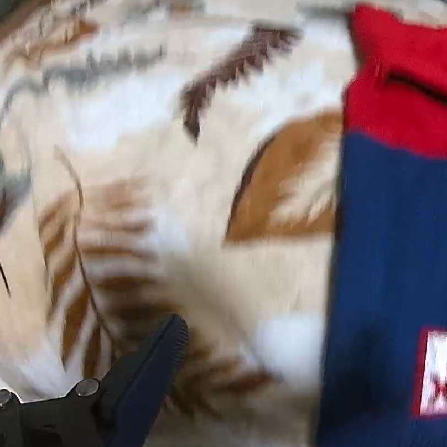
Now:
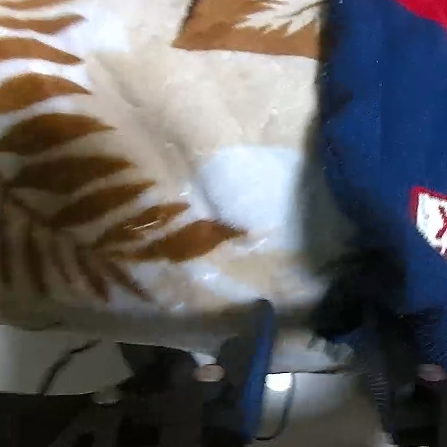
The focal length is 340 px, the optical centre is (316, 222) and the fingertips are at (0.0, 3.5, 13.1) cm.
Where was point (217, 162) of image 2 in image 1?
[260, 331]
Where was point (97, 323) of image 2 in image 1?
[188, 434]
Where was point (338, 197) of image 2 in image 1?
[349, 352]
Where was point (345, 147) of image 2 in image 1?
[355, 316]
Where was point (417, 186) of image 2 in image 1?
[426, 327]
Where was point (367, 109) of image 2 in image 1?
[374, 274]
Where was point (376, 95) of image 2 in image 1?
[383, 258]
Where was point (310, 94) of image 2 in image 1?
[328, 269]
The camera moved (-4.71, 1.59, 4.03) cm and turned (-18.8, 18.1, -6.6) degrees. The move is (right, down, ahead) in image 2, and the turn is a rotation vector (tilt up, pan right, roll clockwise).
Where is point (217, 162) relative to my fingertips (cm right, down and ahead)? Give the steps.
Match in image 1: (260, 331)
Lens distortion: small
Corrected for the turn = (260, 331) rotated by (18.8, -18.1, 6.6) degrees = (138, 207)
Disparity in x = 138 - 217 = -79 px
Pixels from centre = 138 - 316 = -178 px
Depth = (focal length * move right - pixels from centre * move ahead) / disparity = (340 * (-4.71) - (-178) * 4.03) / (-79) = (-1601.4 - (-717.34)) / (-79) = -884.06 / (-79) = 11.2 cm
Right of the camera = (x - centre x) * depth / focal length = (217 - 316) * 11.2 / 340 = -3.3 cm
Down from the camera = (y - centre y) * depth / focal length = (162 - 222) * 11.2 / 340 = -2.0 cm
From the fingertips = (right, down, depth) - fingertips = (-3.3, -2.0, 11.2) - (0.0, 3.5, 13.1) = (-3.3, -5.5, -1.9) cm
Is that point where the fingertips would close? no
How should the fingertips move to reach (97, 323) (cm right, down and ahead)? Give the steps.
Match in image 1: (188, 434)
Lens distortion: noticeable, but triangulation still works here
Corrected for the turn = (188, 434) rotated by (18.8, -18.1, 6.6) degrees = (54, 303)
Disparity in x = 54 - 97 = -43 px
Pixels from centre = 54 - 316 = -262 px
Depth = (focal length * move right - pixels from centre * move ahead) / disparity = (340 * (-4.71) - (-262) * 4.03) / (-43) = (-1601.4 - (-1055.86)) / (-43) = -545.54 / (-43) = 12.7 cm
Right of the camera ≈ -10.0 cm
Down from the camera ≈ 4.6 cm
From the fingertips = (right, down, depth) - fingertips = (-10.0, 4.6, 12.7) - (0.0, 3.5, 13.1) = (-10.0, 1.1, -0.4) cm
Is that point where the fingertips would close? no
